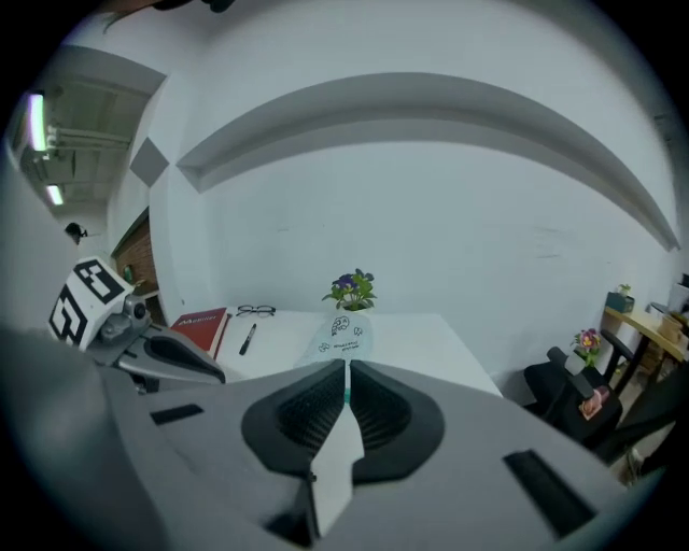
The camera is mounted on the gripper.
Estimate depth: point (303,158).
20.5 inches
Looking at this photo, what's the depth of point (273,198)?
23.0 inches
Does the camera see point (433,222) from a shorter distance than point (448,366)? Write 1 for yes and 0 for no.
0
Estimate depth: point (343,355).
10.7 inches
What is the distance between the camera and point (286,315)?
19.9 inches
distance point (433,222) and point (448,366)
16.6 inches
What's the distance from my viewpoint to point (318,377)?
3.2 inches
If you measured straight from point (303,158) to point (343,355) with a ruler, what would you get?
25.9 inches
